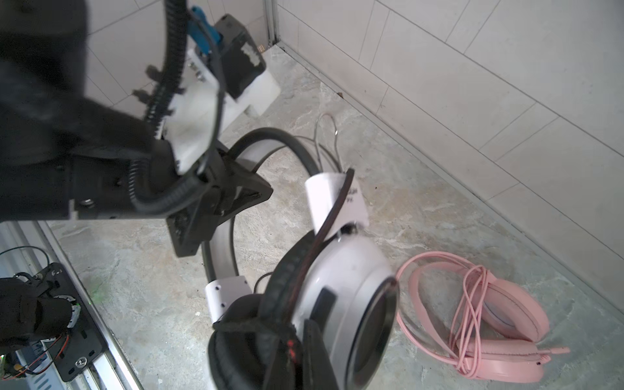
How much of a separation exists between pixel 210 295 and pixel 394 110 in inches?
22.24

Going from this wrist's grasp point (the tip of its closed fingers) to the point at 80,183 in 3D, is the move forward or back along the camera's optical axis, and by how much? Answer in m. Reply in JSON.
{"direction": "forward", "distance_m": 0.025}

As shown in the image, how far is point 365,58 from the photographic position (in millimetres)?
523

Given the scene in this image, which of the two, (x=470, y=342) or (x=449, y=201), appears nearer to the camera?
(x=470, y=342)

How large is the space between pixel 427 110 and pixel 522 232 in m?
0.33

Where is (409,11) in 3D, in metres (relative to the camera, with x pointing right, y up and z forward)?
(0.200, 0.339, 0.400)

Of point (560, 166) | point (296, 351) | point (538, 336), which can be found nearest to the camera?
point (296, 351)

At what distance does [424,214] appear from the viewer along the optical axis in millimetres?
490

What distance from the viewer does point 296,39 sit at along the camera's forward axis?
0.65 m

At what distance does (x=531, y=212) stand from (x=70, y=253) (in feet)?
3.15

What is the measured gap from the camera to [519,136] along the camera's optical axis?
39.5 centimetres

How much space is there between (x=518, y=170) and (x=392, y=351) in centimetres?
41.1

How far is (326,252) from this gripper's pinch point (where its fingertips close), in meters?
0.04

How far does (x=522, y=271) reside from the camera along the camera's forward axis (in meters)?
0.45

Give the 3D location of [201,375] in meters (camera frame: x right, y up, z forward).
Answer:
(-0.172, -0.269, 0.382)

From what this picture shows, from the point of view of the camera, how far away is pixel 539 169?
405mm

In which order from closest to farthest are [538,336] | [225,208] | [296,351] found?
[296,351], [225,208], [538,336]

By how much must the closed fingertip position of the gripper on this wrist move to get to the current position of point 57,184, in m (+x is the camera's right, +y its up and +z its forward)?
(-0.125, 0.063, 0.019)

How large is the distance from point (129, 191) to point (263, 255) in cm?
34.1

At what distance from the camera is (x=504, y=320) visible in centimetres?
36.2

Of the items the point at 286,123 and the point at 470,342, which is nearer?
the point at 470,342

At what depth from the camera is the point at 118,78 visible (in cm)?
49.3

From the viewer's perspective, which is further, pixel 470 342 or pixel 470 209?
pixel 470 209

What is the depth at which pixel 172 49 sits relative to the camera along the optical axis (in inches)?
4.48

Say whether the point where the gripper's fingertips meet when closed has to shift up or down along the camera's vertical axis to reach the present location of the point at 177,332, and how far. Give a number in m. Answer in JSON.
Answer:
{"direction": "down", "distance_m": 0.159}

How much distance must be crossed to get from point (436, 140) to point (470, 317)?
0.36 metres

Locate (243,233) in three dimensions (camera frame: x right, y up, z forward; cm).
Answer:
(-12.1, -4.8, 46.5)
